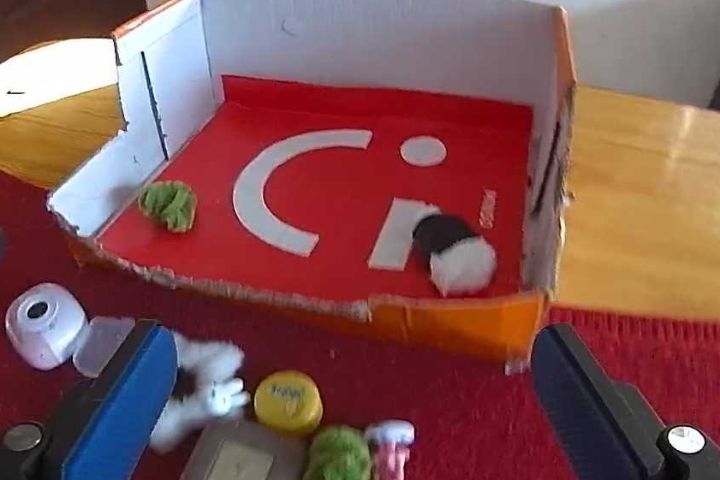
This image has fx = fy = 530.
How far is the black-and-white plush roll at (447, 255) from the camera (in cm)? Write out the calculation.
Actual size ≈ 3.2 cm
Edges: (427, 268), (481, 237)
Size in the image = √((481 - 427)² + (268 - 237)²) = 62 px
Distance from the camera = focal length · actual size / size in the image = 530 · 3.2 / 62 = 27.4 cm
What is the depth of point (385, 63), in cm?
38.2
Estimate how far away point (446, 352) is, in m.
0.243
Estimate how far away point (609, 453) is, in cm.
7.2
